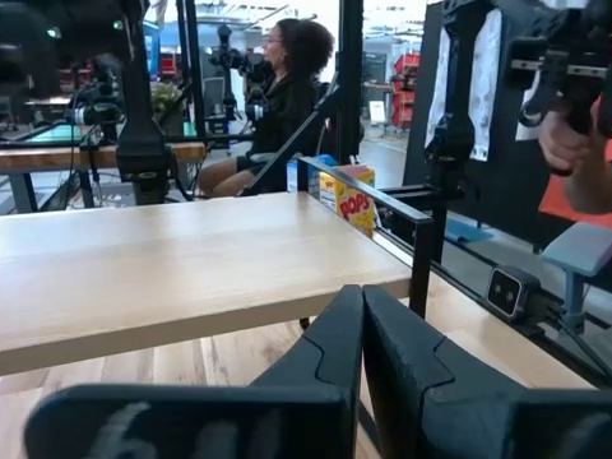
Q: Check whether the surface at (458, 236) lies at a greater depth than the surface at (143, 219).
A: yep
Q: distance from camera to the surface at (578, 370) (cm)? Round it. Number only.
A: 37
Q: Say the depth of the surface at (467, 318). Report lengths in cm. Round it. Number only.
A: 46
